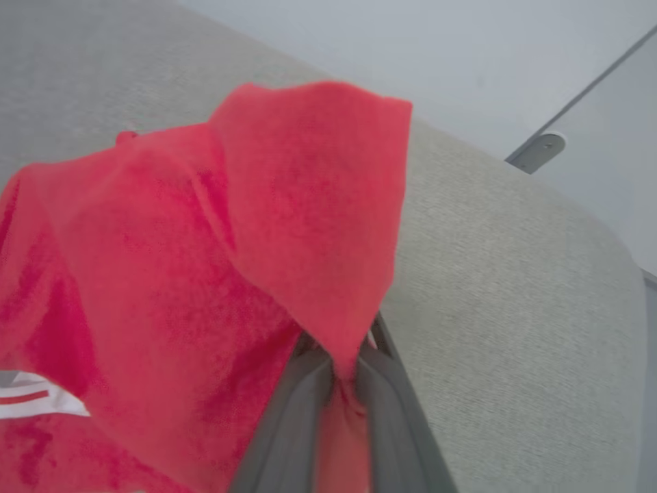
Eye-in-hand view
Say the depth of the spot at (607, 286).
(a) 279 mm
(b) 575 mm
(a)
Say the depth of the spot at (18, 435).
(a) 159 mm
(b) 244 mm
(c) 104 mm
(a)
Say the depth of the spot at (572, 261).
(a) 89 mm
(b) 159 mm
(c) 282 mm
(c)
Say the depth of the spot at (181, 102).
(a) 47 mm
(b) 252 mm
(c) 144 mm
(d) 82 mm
(b)
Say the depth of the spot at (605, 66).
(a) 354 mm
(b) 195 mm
(a)
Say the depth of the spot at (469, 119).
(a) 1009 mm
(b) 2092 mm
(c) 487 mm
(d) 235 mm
(c)
